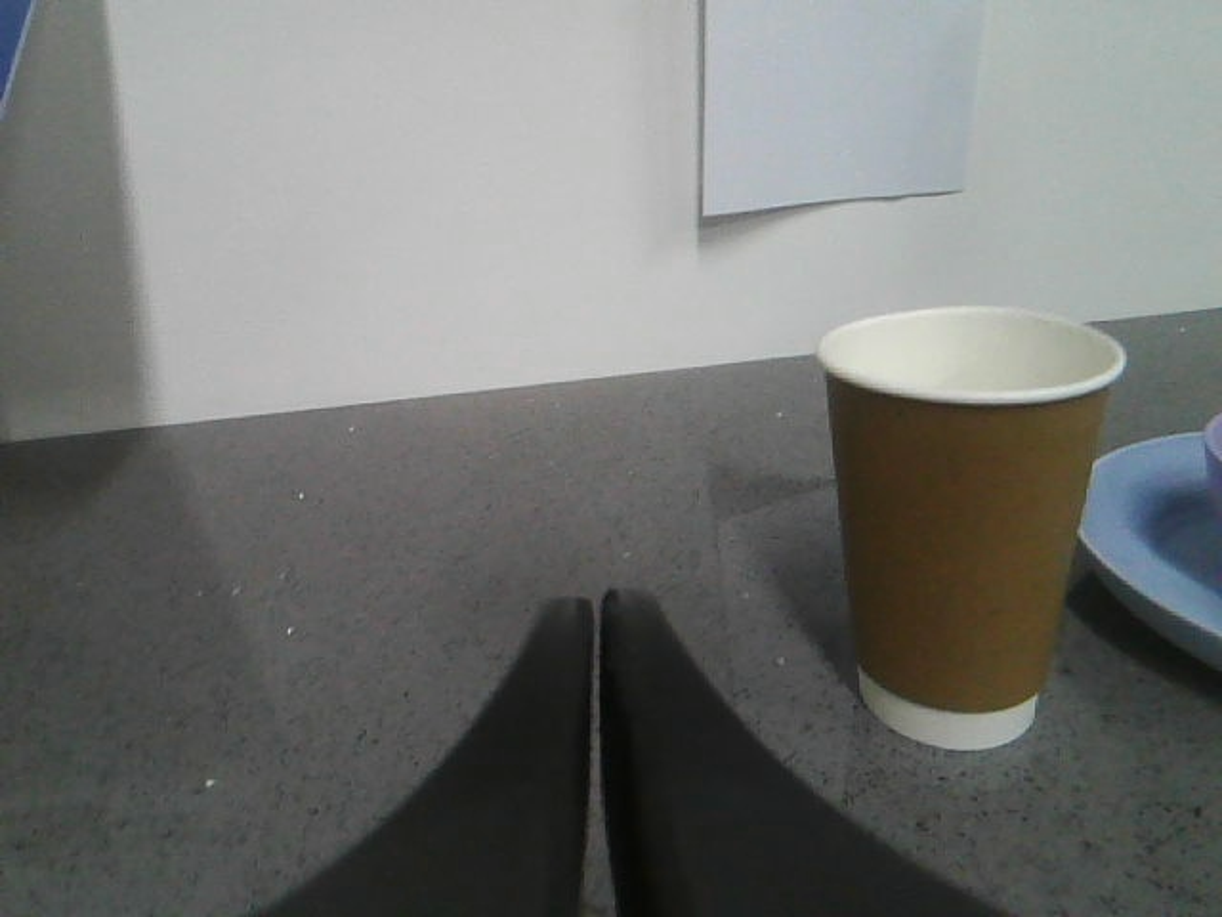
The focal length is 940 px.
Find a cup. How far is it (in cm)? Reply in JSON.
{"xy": [965, 409], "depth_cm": 25.9}
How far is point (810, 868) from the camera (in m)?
0.06
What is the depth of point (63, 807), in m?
0.32
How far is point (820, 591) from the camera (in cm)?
41.1
